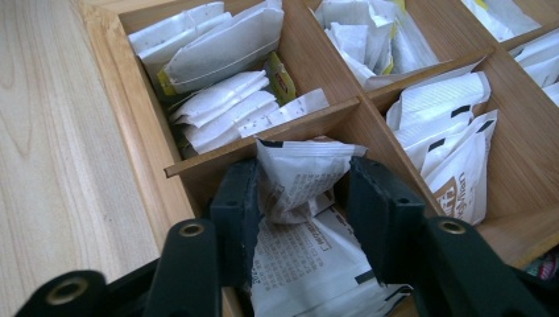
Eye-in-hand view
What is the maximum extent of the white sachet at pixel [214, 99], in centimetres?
About 4.4 cm.
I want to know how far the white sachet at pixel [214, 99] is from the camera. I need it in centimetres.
About 12.1 cm.
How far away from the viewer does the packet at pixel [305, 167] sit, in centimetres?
About 8.9 cm.
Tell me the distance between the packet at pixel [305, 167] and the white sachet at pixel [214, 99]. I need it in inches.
About 2.2 in.
